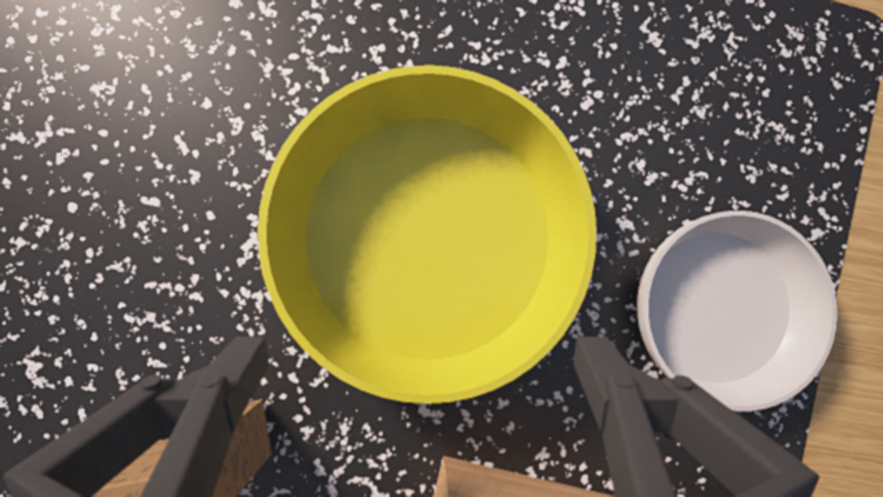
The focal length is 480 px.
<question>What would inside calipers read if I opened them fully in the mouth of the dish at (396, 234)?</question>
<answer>~5.4 in</answer>
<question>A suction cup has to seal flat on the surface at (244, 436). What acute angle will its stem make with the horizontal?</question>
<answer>~0 degrees</answer>
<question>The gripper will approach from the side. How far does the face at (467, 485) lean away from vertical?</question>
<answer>~0 degrees</answer>
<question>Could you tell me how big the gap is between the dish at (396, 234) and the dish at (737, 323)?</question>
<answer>~1.3 in</answer>
